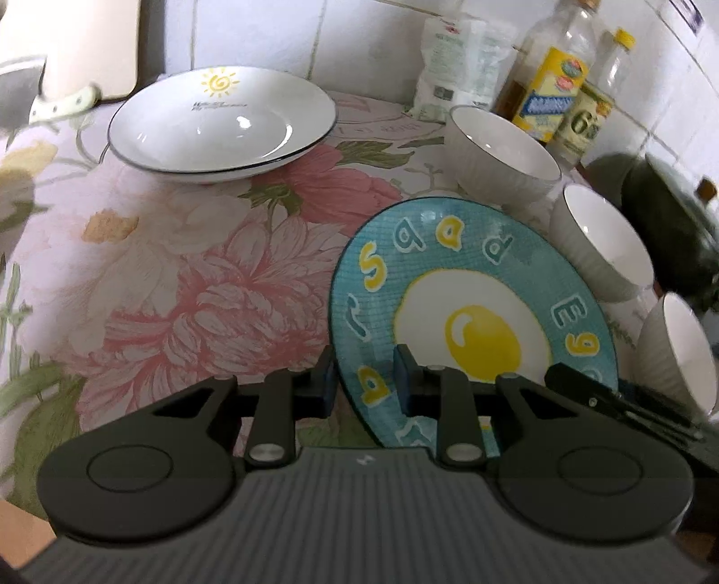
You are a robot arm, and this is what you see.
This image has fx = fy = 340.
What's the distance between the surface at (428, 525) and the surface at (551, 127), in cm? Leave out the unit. 47.7
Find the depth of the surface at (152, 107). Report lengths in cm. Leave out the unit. 24.0
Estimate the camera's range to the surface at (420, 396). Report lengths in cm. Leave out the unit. 9.7
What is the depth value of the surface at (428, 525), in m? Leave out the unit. 0.043
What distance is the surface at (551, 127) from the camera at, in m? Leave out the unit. 0.371
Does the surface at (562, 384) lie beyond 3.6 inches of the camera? yes
